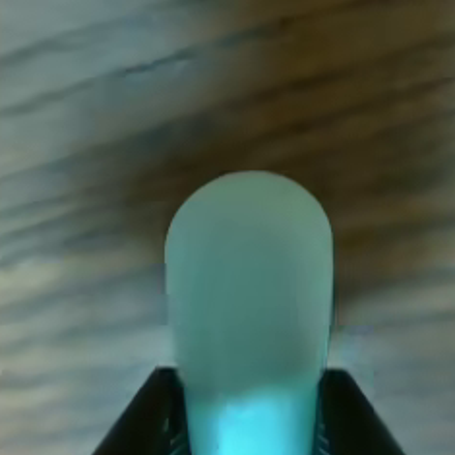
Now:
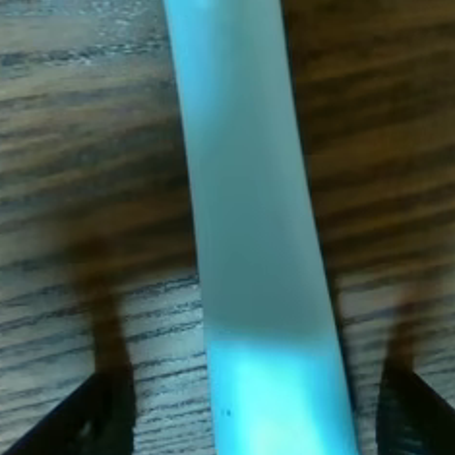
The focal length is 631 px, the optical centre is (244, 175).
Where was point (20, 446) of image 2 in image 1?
on the gripper
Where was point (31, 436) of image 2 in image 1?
on the gripper
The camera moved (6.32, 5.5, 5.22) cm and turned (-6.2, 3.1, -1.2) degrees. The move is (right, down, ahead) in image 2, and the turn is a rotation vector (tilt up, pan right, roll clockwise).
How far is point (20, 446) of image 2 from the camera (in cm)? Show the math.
Same point in image 1: it moves with the camera, so can't triangulate
Depth: about 6.8 cm
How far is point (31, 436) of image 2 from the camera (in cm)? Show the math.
Same point in image 1: it moves with the camera, so can't triangulate
Depth: about 7.0 cm
